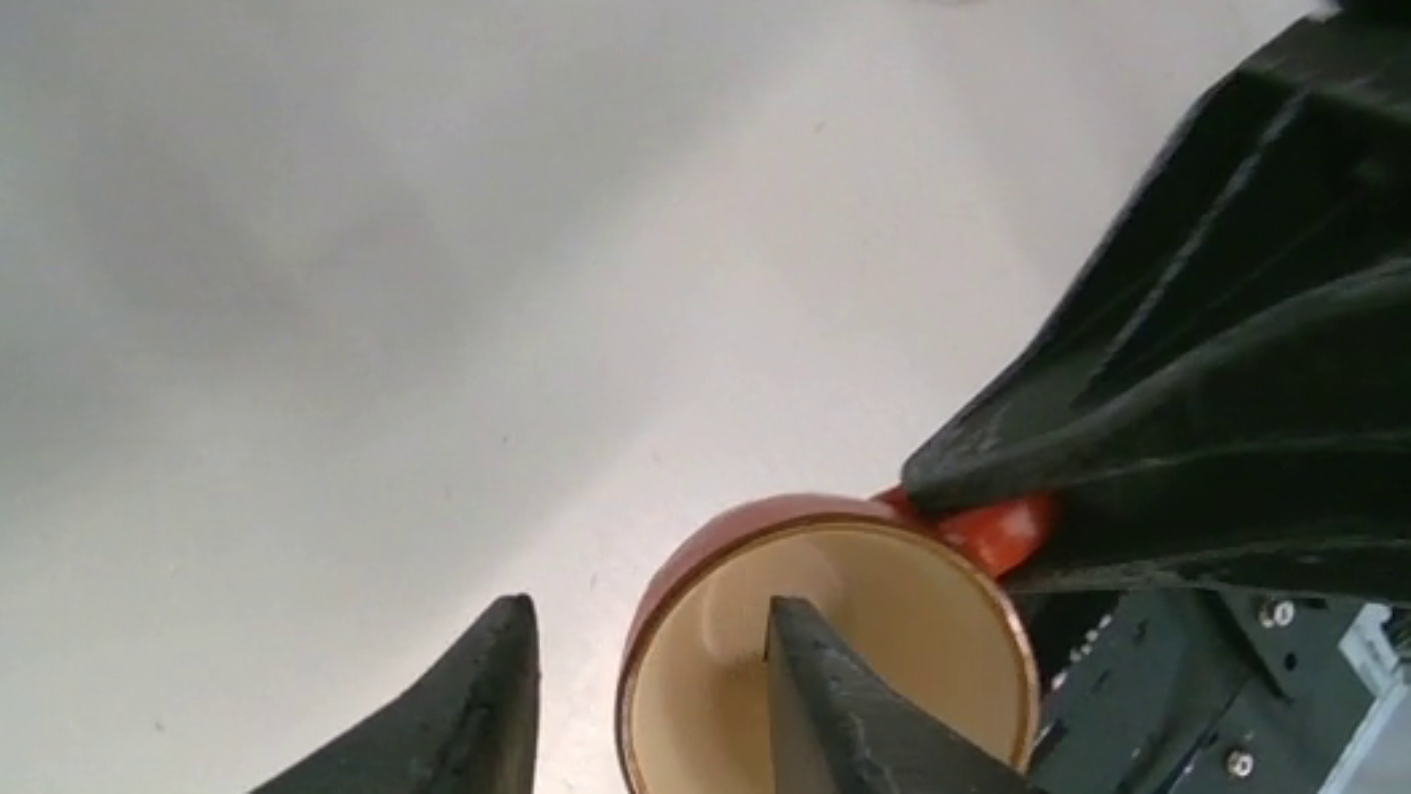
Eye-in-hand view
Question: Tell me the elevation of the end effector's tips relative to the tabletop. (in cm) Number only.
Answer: 14.3

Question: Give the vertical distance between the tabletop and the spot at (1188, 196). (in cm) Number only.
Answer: 16.3

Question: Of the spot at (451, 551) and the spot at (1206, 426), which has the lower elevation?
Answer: spot at (451, 551)

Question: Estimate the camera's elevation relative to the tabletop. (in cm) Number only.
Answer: 28.0

